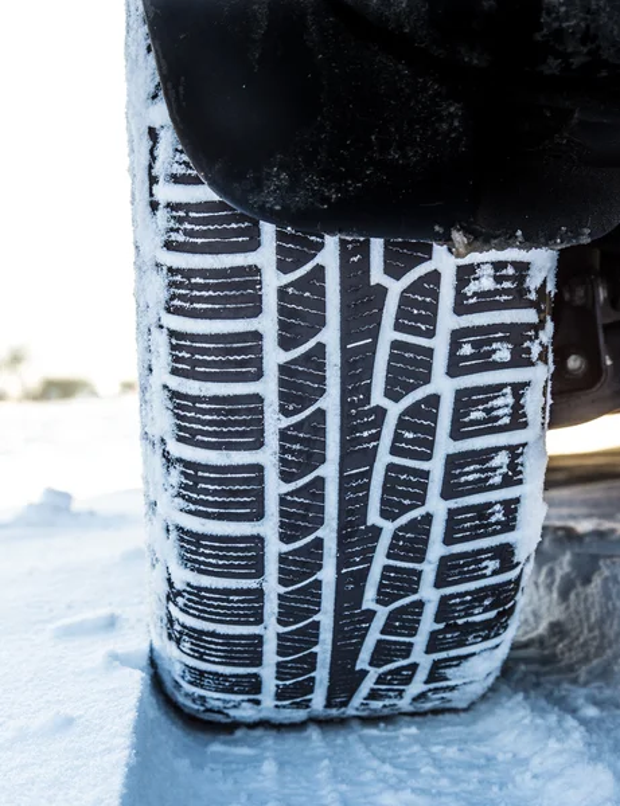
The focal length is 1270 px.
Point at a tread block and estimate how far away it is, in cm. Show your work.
Pixel: (210, 229)
Endpoints: (167, 223), (260, 235)
Span in pixels = √((260 - 167)² + (235 - 223)²) = 94 px
Actual span ≈ 5.0 cm
Depth = focal length × actual span / span in pixels = 1270 × 5.0 / 94 = 67.6 cm
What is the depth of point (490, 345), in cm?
69.9
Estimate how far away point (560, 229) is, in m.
0.61
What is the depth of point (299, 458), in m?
0.70
